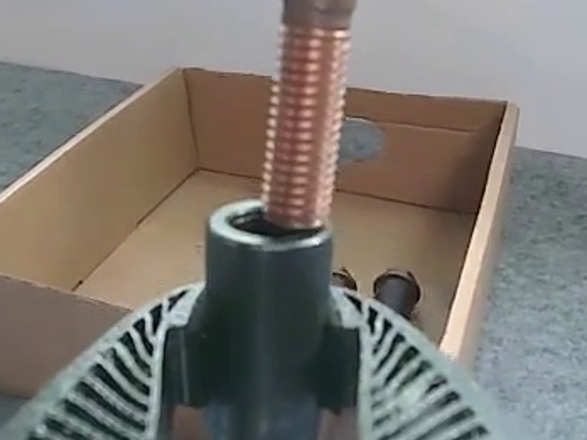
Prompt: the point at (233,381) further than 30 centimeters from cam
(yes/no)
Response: no

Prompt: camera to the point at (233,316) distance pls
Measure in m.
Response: 0.11 meters

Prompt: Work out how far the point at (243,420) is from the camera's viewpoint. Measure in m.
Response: 0.11 meters

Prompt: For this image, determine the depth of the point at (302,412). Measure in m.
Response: 0.11 meters

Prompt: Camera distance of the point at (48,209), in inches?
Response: 13 inches

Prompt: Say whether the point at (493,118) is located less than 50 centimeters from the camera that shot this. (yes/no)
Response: yes

